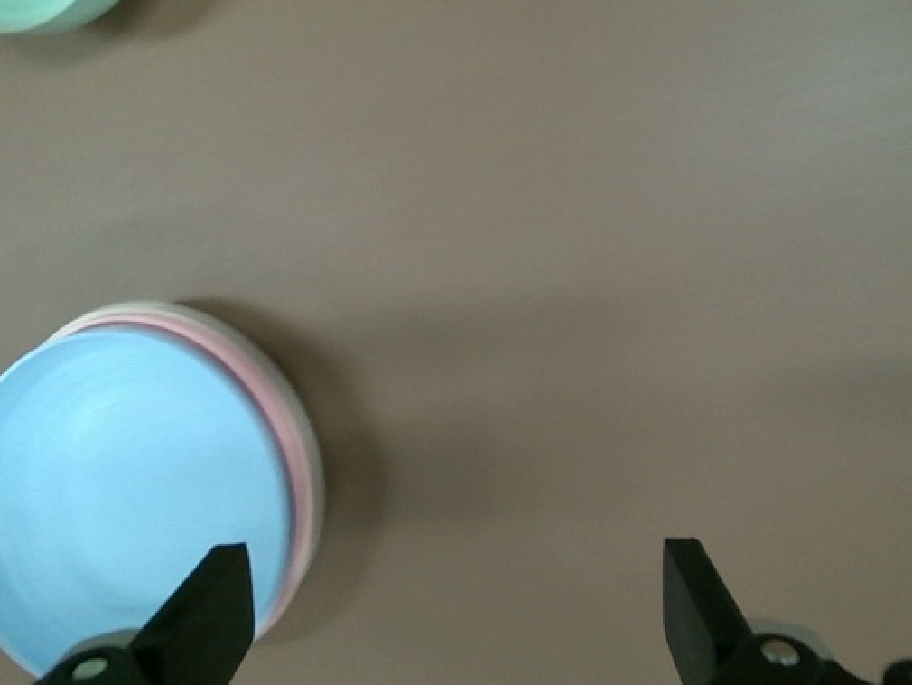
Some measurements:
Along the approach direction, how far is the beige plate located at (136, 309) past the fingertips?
approximately 0.214 m
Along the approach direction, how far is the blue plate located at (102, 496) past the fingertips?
approximately 0.197 m
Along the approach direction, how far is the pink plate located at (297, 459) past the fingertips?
approximately 0.185 m
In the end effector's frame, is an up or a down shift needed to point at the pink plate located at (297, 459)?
down
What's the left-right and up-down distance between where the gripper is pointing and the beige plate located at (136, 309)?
left by 0.184 m; up by 0.030 m
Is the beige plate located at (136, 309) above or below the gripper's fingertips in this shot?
above
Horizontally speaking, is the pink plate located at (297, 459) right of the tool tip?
no
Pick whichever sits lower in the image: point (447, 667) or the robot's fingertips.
point (447, 667)
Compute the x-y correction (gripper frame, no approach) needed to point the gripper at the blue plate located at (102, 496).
left by 0.200 m; down by 0.067 m
